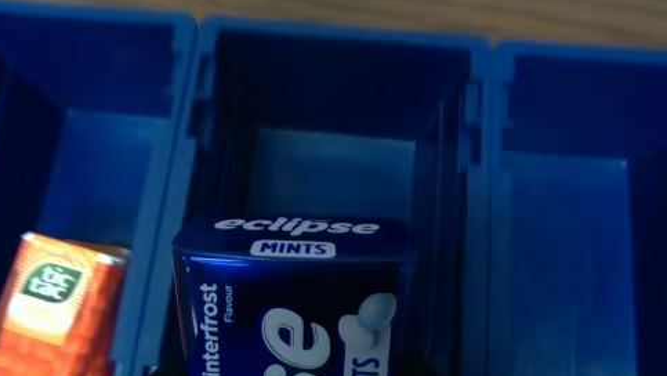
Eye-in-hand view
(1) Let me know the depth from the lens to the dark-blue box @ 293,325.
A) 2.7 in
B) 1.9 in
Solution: A
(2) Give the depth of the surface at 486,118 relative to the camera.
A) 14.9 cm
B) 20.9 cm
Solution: A
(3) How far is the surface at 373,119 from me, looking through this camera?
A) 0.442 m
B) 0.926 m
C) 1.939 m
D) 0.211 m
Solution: D
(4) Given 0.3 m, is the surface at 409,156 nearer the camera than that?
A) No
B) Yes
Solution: B
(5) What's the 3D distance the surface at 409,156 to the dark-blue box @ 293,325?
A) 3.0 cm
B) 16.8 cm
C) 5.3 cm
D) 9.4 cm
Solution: B
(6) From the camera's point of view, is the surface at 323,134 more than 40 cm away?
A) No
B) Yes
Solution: A
